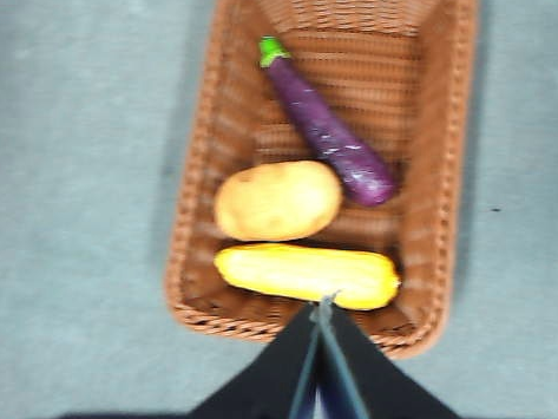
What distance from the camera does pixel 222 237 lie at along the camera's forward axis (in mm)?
413

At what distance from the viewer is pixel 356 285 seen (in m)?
0.368

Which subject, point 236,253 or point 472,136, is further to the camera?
point 472,136

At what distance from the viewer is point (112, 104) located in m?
0.484

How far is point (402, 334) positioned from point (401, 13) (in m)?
0.258

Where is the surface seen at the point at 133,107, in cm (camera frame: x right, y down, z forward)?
(-12.6, -8.9, 48.0)

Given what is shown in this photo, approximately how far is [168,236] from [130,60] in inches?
6.48

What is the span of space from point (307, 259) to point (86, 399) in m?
0.213

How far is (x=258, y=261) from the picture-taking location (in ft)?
1.262

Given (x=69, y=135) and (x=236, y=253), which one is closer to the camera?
(x=236, y=253)

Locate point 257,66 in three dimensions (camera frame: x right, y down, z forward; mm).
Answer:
(-17, -118, 442)

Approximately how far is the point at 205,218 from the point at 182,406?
0.151 metres

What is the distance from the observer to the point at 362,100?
445 millimetres

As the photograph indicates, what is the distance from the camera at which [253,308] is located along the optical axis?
1.268 ft

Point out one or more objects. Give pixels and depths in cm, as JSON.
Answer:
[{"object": "brown wicker basket", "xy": [295, 0], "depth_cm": 43.7}, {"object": "purple eggplant", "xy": [323, 130], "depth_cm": 39.3}, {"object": "long yellow vegetable", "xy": [307, 274], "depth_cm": 37.5}, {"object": "tan potato", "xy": [279, 201], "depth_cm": 36.9}]

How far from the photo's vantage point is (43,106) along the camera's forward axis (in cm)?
49.4

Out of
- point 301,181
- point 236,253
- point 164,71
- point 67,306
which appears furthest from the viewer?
point 164,71

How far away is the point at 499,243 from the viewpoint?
0.409m
